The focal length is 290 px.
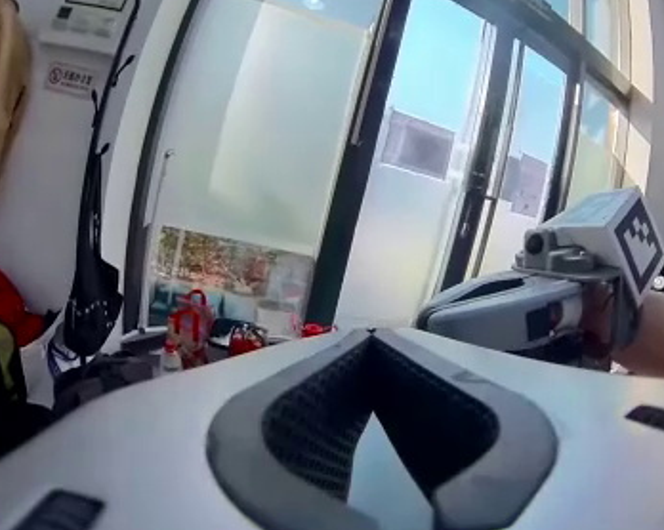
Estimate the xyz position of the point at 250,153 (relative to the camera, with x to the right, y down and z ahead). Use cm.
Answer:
(-42.0, -54.4, 136.0)

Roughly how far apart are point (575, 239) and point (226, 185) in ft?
4.823

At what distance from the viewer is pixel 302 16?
3.780ft

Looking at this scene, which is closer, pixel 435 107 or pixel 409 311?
pixel 435 107

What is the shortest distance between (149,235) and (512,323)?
1.348m

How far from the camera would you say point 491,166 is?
5.113 ft

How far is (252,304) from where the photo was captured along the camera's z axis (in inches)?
67.94

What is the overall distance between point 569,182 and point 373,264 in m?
1.631

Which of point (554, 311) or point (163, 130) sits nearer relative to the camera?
point (554, 311)

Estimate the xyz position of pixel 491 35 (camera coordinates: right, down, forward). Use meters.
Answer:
(1.015, -1.443, 1.283)

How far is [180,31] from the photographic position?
39.20 inches

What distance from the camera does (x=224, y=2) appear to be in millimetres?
1060

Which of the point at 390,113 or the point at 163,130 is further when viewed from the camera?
the point at 390,113

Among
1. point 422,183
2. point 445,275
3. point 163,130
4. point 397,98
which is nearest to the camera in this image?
point 163,130

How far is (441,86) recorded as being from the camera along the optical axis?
1.363m

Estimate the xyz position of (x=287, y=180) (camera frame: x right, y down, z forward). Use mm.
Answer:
(-238, -429, 1439)

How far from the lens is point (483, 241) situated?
1695 mm

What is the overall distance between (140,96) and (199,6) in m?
0.564

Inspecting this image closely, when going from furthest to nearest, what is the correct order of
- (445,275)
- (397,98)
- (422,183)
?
(445,275), (422,183), (397,98)

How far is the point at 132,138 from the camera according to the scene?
1.033 meters

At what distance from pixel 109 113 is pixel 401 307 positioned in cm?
176.1

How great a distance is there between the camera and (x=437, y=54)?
4.242ft

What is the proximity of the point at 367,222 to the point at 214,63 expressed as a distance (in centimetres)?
115.3
